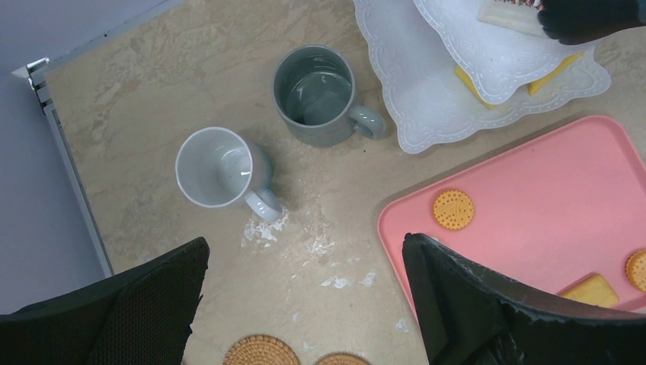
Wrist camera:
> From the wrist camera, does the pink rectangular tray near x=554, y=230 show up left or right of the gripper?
Going by the photo, right.
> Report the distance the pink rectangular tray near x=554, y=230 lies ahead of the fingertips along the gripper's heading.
13.8 cm or so.
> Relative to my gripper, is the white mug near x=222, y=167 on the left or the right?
Easy: left.
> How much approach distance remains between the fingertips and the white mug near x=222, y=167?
22.7 cm ahead.
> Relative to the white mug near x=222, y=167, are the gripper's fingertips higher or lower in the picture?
The gripper's fingertips are lower in the picture.
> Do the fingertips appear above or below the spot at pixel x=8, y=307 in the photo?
In the photo, the fingertips are above the spot at pixel x=8, y=307.
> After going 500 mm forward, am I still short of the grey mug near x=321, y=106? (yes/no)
No.
